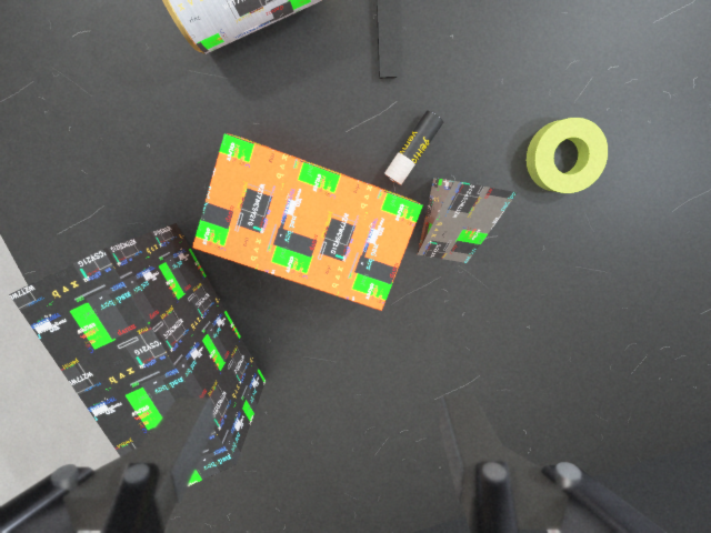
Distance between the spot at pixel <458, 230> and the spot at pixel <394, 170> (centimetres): 7.6 cm
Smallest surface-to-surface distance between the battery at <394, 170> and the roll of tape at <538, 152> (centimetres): 8.3 cm
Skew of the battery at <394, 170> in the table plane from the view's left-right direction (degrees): 56°
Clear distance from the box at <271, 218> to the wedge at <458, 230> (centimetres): 1.5 cm
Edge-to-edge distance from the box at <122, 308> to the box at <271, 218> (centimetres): 2.3 cm
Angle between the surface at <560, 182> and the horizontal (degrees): 0°
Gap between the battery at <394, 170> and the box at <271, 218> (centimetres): 0.9 cm
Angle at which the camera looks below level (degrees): 77°
